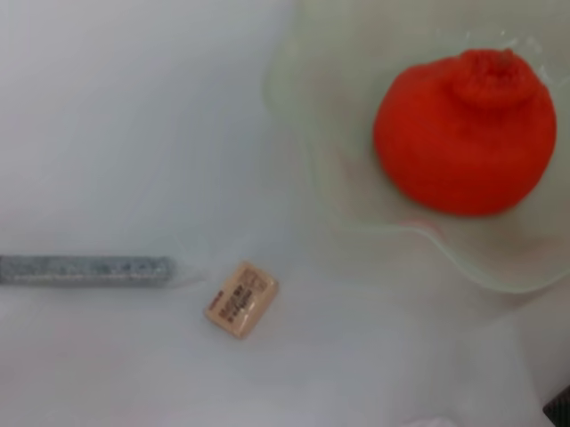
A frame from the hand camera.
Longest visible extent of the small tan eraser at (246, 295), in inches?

1.3 in

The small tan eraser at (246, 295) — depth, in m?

0.254 m

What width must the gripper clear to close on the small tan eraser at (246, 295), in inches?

0.9 in

